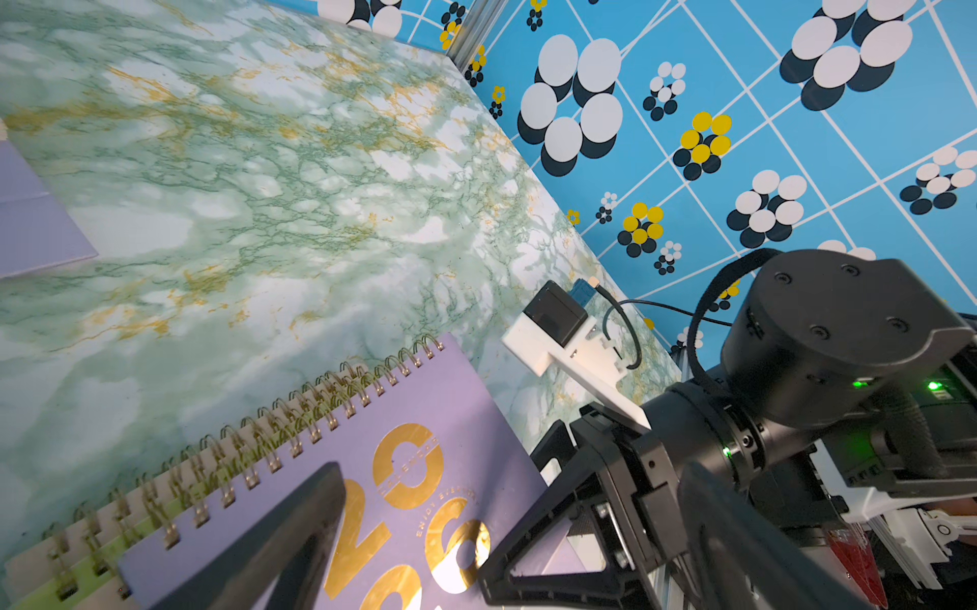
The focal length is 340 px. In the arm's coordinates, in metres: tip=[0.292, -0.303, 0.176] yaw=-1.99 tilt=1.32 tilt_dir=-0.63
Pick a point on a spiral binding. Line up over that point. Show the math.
Spiral binding: at (266, 433)
Going straight down, the gripper lands at: (361, 541)
Gap right in the image: about -0.051 m
Gap up in the image: about 0.045 m
Image right, in the arm's axes = (cos(yaw), sin(yaw)) = (cos(-1.99), sin(-1.99)) = (-0.407, -0.913)
Image up, in the arm's axes = (-sin(yaw), cos(yaw)) = (0.913, -0.407)
Move = gap right * image right + gap up * image up = -0.051 * (-0.407, -0.913) + 0.045 * (0.913, -0.407) = (0.062, 0.028) m
New position = tip + move = (0.292, -0.303) + (0.062, 0.028) = (0.354, -0.275) m
Length of the move = sqrt(0.062^2 + 0.028^2) = 0.068 m
Lined up already (within 0.02 m)? 0.068 >= 0.02, so no
